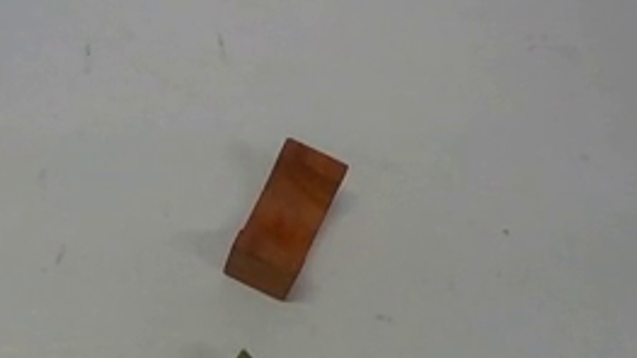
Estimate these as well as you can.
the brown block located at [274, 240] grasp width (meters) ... 0.029
